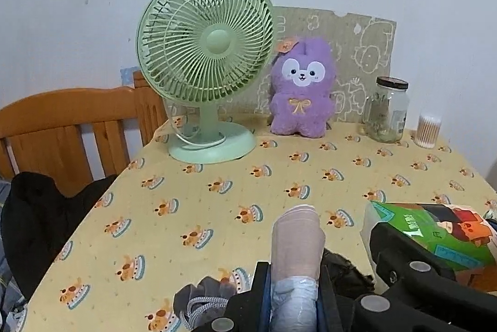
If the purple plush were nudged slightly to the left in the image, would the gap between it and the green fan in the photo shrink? yes
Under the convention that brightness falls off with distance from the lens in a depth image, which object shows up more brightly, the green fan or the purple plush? the green fan
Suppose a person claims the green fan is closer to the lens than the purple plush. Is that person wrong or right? right
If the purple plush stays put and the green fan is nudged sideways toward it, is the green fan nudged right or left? right
